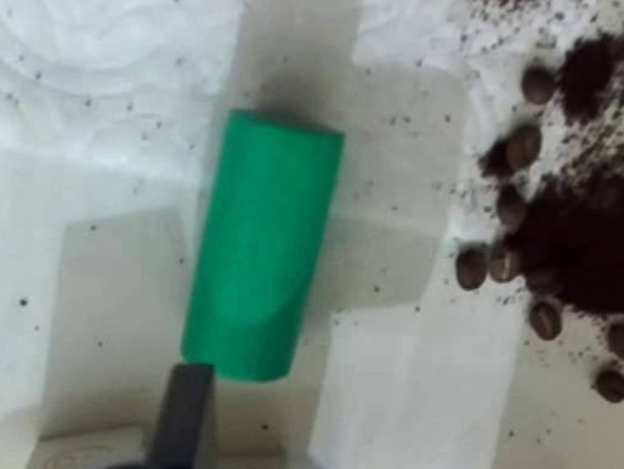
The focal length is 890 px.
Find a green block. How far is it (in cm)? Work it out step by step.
Position in the image: (264, 246)
Endpoints: (228, 379), (287, 123)
Apparent size = √((287 - 228)² + (379 - 123)²) = 263 px
Actual size ≈ 6.0 cm
Distance = focal length · actual size / apparent size = 890 · 6.0 / 263 = 20.3 cm
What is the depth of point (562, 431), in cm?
25.1
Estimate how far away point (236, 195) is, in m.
0.198
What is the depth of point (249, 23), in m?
0.211
